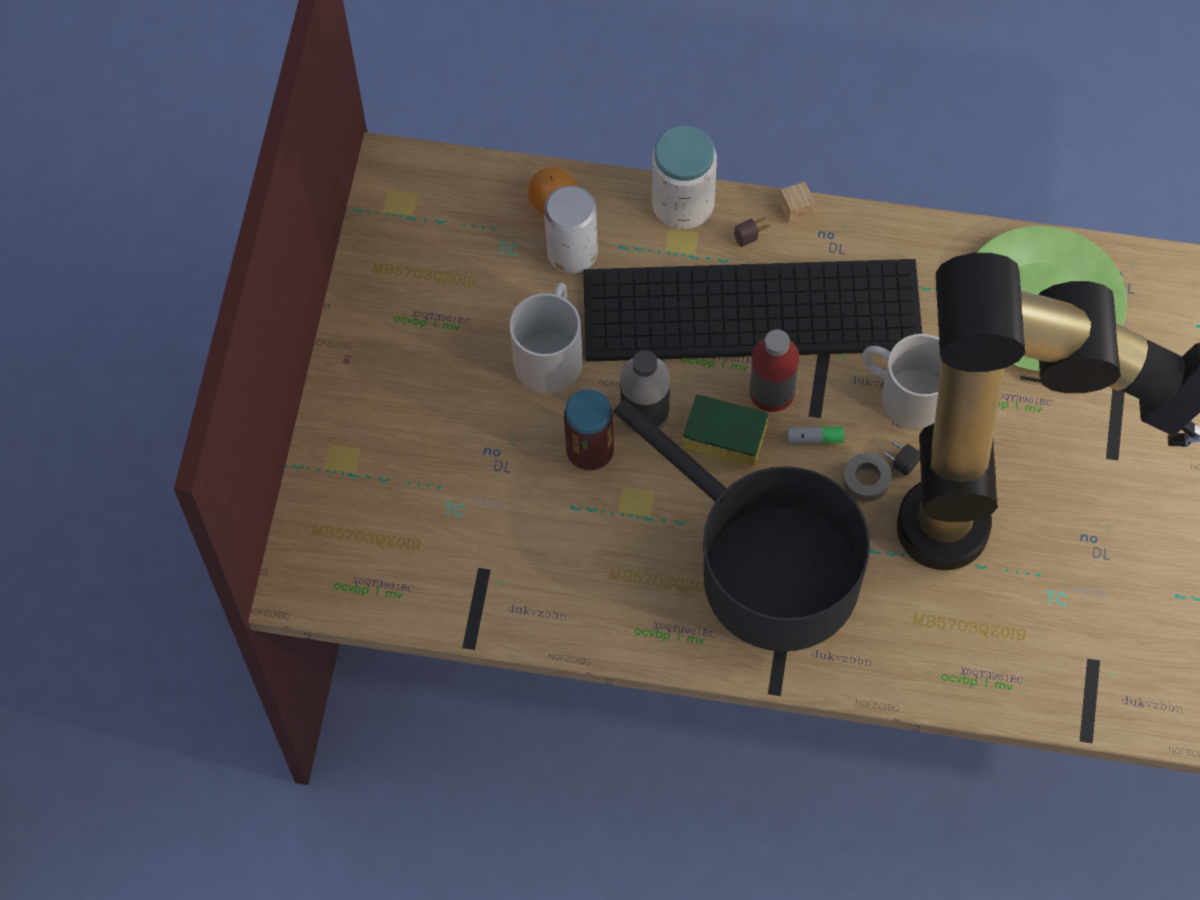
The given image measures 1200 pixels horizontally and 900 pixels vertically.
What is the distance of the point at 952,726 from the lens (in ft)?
10.233

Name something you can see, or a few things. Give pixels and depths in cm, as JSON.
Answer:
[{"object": "pot", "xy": [774, 548], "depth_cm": 321.5}, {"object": "jar", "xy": [683, 177], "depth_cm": 329.0}]

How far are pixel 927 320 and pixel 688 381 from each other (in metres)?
0.322

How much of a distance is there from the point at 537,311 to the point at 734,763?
84.4 cm

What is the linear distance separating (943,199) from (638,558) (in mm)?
1199

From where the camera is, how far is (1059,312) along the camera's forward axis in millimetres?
2765

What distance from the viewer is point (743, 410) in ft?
10.688

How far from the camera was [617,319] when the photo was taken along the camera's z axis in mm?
3337

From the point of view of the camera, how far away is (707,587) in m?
3.155

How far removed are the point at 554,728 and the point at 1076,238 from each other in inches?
41.78

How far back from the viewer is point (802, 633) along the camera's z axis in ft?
10.189

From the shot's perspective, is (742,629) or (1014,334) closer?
(1014,334)

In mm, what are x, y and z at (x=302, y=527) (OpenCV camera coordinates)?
(-373, 97, 3241)

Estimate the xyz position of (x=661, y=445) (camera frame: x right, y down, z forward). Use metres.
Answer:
(0.075, -0.005, 3.137)

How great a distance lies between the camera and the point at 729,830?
3.732 meters

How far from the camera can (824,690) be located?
3.141m

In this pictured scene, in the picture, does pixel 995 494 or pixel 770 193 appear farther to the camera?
pixel 770 193
